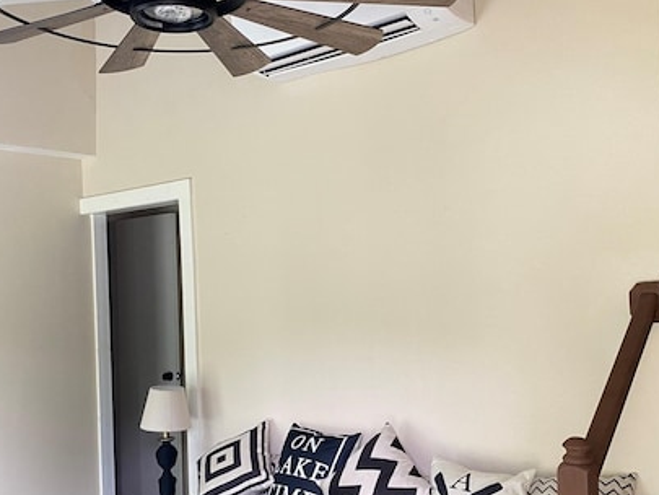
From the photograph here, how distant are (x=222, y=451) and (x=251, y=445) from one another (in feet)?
0.49

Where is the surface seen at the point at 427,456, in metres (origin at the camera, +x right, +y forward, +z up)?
(0.38, 3.05, -0.82)

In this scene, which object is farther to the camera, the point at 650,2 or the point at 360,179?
the point at 360,179

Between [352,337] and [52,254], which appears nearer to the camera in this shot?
[352,337]

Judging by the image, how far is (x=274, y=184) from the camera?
3.62 metres

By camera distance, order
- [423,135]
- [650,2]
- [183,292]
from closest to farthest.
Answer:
[650,2] < [423,135] < [183,292]

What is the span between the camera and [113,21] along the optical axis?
447cm

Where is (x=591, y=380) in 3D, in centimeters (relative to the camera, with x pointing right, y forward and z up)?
(88, 266, -45)

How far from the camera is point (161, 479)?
145 inches

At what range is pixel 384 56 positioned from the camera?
126 inches

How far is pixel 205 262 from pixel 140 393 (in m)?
1.47

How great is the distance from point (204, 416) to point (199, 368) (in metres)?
0.24

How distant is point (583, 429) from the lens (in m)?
2.67

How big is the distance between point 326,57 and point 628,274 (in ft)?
4.62

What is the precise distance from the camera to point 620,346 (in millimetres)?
2474

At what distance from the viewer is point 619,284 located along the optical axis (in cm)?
260

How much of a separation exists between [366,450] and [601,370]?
3.04 feet

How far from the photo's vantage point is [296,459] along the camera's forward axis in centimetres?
318

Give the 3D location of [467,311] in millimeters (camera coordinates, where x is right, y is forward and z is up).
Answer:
(521, 2962, -245)

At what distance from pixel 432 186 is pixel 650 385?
107 cm

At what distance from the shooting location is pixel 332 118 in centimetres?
339

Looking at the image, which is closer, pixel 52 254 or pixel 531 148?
pixel 531 148

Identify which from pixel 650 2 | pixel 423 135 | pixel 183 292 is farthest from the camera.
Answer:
pixel 183 292
